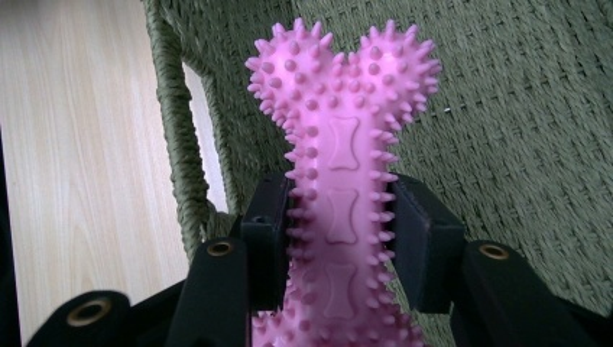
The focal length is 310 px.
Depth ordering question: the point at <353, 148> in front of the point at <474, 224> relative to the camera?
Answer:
Yep.
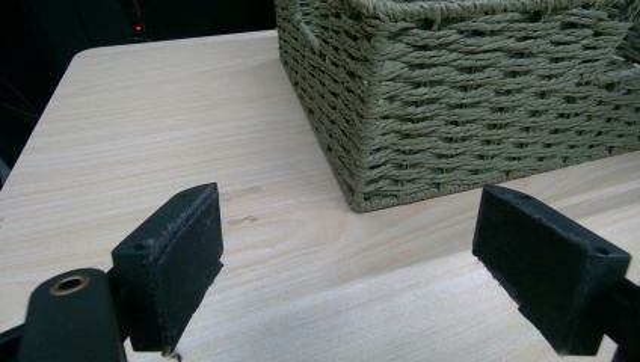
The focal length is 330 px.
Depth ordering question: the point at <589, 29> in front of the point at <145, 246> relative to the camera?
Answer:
Nope.
